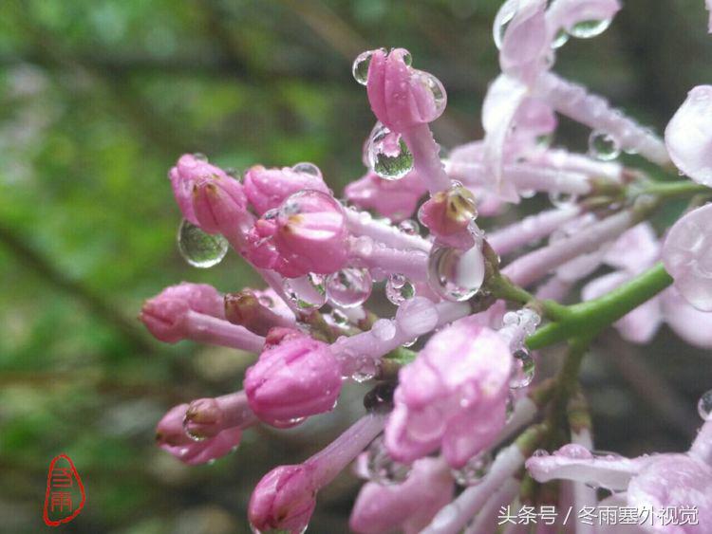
Operator: Which object has the greater depth, the pink lilac flower near column 452, row 395 or the slender pink stem near column 567, row 249?
Robot: Of the two, the pink lilac flower near column 452, row 395 and the slender pink stem near column 567, row 249, the farther is the slender pink stem.
Operator: In the real world, how wide is the green stem near column 603, row 309 in millimetres?
Robot: Edge to edge, the green stem near column 603, row 309 spans 2 mm.
Operator: How far is the green stem near column 603, row 309 located from the pink lilac flower near column 452, row 395 in millimetres?
Robot: The vector from the green stem near column 603, row 309 to the pink lilac flower near column 452, row 395 has a length of 22 mm.
Operator: How far is the green stem near column 603, row 309 from me, looking through this camera in millimetres?
Robot: In this image, the depth of the green stem near column 603, row 309 is roughly 83 mm.
